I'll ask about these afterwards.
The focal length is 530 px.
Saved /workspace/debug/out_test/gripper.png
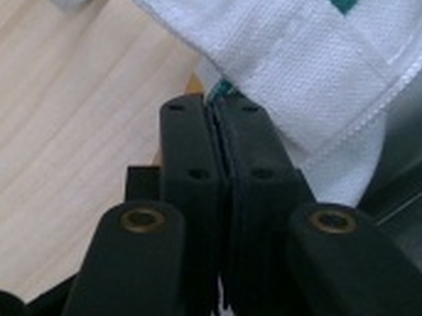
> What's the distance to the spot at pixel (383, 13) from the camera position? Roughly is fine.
121 millimeters
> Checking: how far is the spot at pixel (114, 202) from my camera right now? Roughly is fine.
206 millimeters
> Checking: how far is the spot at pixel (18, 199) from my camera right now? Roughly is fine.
214 millimeters
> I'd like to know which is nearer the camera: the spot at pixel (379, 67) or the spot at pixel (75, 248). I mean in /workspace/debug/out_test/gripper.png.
The spot at pixel (379, 67)
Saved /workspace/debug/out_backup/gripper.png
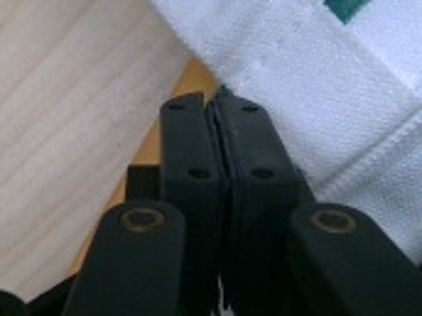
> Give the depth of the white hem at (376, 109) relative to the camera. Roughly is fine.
104 millimeters
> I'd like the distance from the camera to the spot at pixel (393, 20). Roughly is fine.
106 millimeters
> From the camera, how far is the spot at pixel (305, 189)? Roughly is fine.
88 millimeters
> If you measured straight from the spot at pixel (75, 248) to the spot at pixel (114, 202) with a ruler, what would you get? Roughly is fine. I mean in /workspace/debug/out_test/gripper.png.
24 millimeters
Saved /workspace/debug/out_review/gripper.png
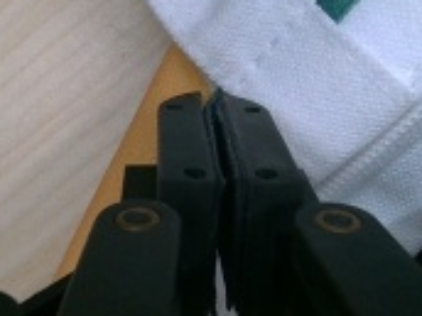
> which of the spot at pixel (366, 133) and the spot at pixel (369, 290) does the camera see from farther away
The spot at pixel (366, 133)
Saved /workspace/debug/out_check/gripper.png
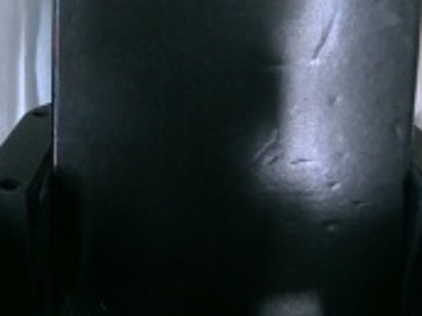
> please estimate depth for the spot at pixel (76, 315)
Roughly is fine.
81 millimeters
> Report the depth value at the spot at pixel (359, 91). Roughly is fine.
78 millimeters
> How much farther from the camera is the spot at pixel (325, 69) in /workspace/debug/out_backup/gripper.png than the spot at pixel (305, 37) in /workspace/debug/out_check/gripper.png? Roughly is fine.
34 millimeters
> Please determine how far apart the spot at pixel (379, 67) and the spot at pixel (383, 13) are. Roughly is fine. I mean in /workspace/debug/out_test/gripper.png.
12 millimeters
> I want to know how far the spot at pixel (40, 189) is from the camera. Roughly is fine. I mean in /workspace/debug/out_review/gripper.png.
150 millimeters
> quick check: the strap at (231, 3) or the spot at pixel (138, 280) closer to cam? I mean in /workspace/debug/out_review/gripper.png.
The spot at pixel (138, 280)
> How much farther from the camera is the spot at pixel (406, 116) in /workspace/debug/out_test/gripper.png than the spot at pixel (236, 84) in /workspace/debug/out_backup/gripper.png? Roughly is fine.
68 millimeters
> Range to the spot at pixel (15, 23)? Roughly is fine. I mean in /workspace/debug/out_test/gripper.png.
224 millimeters
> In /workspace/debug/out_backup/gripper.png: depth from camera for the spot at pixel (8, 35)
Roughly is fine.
160 millimeters
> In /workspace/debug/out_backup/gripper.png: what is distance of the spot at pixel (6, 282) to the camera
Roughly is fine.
156 millimeters
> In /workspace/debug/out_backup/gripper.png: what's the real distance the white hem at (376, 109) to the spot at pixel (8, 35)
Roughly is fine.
113 millimeters
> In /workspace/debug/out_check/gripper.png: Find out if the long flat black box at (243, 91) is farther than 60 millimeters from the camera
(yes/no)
Yes
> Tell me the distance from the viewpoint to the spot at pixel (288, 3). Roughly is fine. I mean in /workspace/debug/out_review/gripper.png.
109 millimeters
